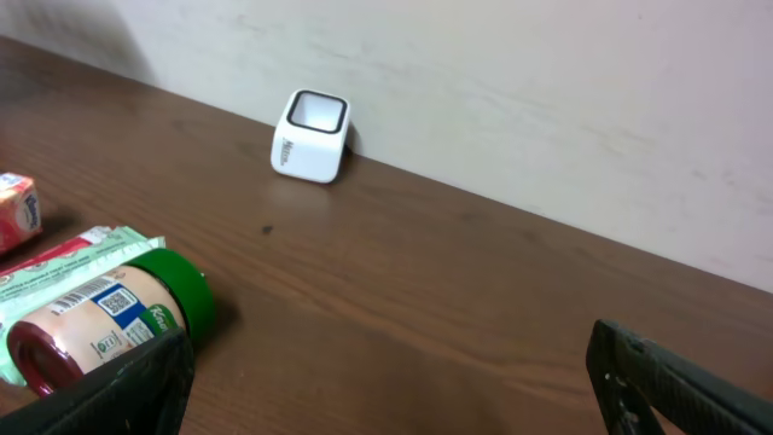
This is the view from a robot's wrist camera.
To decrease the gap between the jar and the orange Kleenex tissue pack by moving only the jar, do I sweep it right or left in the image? left
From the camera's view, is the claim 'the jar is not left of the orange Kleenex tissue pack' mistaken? no
